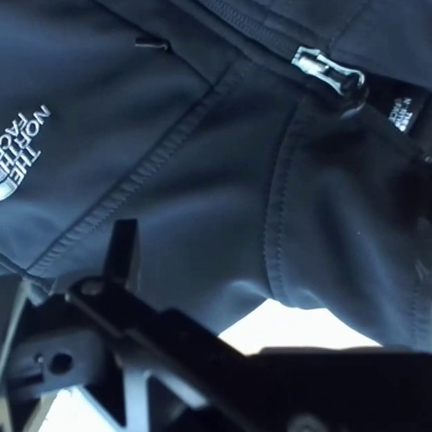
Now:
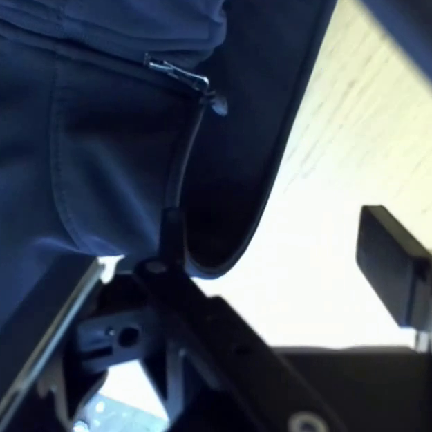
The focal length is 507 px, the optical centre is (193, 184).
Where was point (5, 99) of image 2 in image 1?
[229, 123]
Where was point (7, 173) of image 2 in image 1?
[211, 201]
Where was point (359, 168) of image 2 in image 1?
out of view
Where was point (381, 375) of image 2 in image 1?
on the gripper
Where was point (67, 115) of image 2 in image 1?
[298, 153]
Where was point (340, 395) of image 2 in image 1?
on the gripper
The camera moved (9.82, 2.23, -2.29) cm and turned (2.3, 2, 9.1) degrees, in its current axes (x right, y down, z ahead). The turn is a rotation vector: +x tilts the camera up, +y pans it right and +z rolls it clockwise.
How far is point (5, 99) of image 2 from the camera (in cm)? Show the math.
Match in image 1: (229, 123)
Lens distortion: small
With the camera's turn undone = (229, 123) rotated by (-2.3, -2, -9.1) degrees = (203, 140)
Parallax in x = 203 - 5 = 198 px
Pixels from centre = 203 - 193 = 10 px
Depth = (focal length * move right - pixels from centre * move ahead) / parallax = (507 * 9.82 - 10 * (-2.29)) / 198 = (4978.74 - (-22.9)) / 198 = 5001.64 / 198 = 25.3 cm
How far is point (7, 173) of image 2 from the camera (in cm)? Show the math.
Match in image 1: (211, 201)
Lens distortion: small
With the camera's turn undone = (211, 201) rotated by (-2.3, -2, -9.1) degrees = (197, 220)
Parallax in x = 197 - 7 = 190 px
Pixels from centre = 197 - 193 = 4 px
Depth = (focal length * move right - pixels from centre * move ahead) / parallax = (507 * 9.82 - 4 * (-2.29)) / 190 = (4978.74 - (-9.16)) / 190 = 4987.9 / 190 = 26.3 cm
